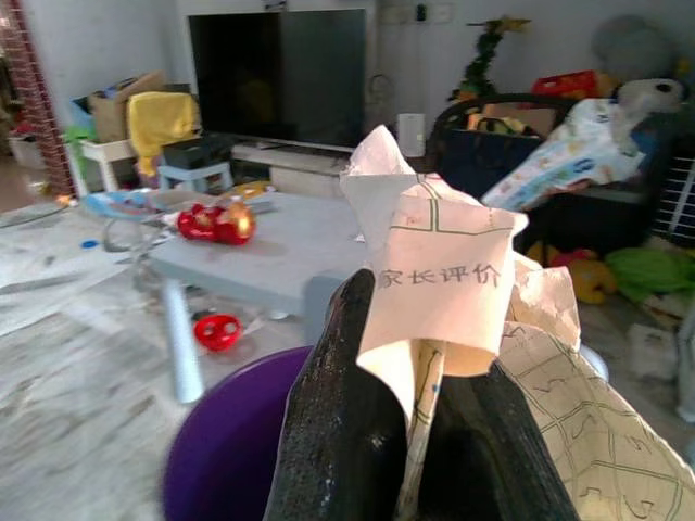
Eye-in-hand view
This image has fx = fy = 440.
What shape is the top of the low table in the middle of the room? The tabletop is roughly rectangular.
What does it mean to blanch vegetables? Boil briefly, then cool in iced water
Could you estimate how far the crumpled paper @ 439,266 is from the camera? About 66 millimeters.
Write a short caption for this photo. Gripper tidying up a cluttered living room
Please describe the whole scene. A dark gripper holds a piece of paper over a purple container in a cluttered, lived-in room. Behind it are a pale low table, a large television and furniture piled with bags and other belongings. Toys and other bits and pieces lie on the marbled floor.
